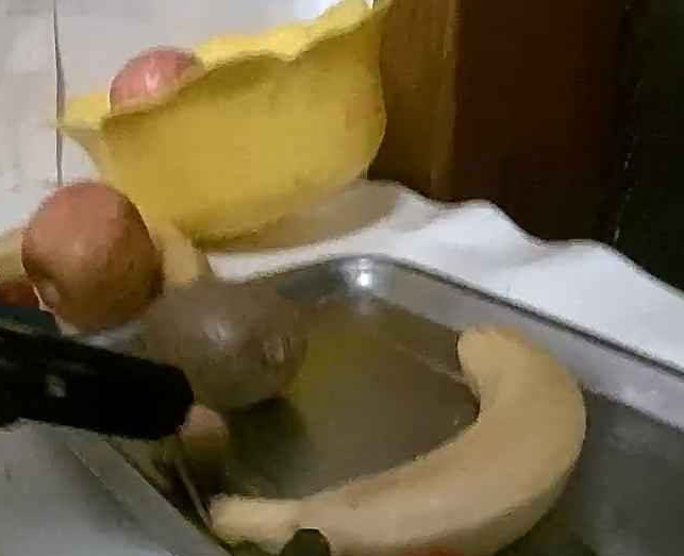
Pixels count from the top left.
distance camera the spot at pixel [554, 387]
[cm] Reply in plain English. In this image, the depth of the spot at pixel [554, 387] is roughly 24.9 cm.
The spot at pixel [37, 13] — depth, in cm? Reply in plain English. The range from the camera to the spot at pixel [37, 13] is 47.6 cm.
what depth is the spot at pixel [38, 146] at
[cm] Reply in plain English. From where the picture was taken, the spot at pixel [38, 146] is about 50.5 cm away.
